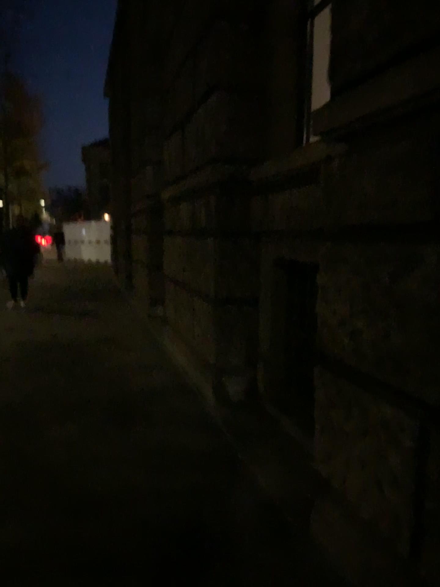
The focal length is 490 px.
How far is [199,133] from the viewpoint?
398 centimetres

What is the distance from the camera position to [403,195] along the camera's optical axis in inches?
57.6

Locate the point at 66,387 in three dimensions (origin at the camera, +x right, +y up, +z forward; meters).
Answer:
(-1.29, -0.85, 4.15)

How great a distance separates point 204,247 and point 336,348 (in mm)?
2312

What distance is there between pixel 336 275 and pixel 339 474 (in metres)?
0.77

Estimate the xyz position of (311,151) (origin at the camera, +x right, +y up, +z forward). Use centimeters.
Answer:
(49, 72, 261)

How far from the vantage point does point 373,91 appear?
155 cm

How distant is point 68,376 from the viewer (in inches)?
176

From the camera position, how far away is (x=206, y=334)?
4121 millimetres

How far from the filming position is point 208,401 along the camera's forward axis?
12.5 feet

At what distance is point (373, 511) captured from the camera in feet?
5.48

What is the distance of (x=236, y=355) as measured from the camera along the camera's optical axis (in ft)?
12.2

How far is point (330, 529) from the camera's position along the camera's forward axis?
6.41ft

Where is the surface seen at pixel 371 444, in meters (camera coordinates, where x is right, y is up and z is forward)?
(0.51, -0.53, 1.66)
